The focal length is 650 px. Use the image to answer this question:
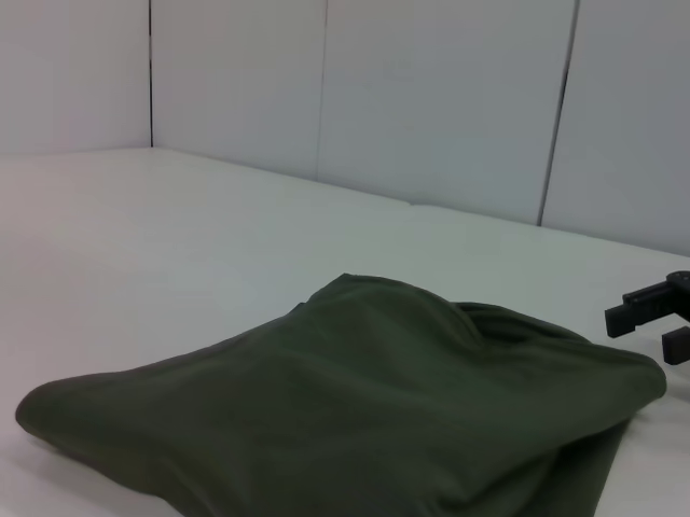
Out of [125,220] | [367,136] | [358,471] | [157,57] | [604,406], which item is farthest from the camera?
[157,57]

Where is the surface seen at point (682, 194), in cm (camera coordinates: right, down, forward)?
(40.7, -8.1, 78.1)

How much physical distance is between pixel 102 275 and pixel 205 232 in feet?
0.556

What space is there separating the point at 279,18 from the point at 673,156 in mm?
607

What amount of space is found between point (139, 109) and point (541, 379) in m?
0.991

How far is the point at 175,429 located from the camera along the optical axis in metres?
0.333

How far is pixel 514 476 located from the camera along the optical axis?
0.327 meters

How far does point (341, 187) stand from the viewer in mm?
1034

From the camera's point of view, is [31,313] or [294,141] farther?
[294,141]

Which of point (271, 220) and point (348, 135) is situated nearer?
point (271, 220)

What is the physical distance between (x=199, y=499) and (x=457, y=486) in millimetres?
119

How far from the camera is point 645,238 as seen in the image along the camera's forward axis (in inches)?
32.10

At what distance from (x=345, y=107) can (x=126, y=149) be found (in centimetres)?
44.1

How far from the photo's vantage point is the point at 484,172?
908 mm

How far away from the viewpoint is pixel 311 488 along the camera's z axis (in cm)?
30.4

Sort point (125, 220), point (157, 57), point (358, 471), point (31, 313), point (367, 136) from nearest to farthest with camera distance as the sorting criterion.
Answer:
point (358, 471) < point (31, 313) < point (125, 220) < point (367, 136) < point (157, 57)

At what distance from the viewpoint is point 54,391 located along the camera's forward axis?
356mm

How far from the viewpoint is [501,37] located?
853 millimetres

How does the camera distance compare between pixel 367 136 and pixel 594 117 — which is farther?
pixel 367 136

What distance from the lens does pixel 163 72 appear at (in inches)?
47.01

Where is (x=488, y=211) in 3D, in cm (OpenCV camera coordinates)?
(21.1, -7.2, 91.8)

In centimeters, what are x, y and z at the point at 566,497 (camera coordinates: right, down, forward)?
(10.9, 11.2, 31.6)

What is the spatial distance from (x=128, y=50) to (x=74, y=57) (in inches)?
4.15
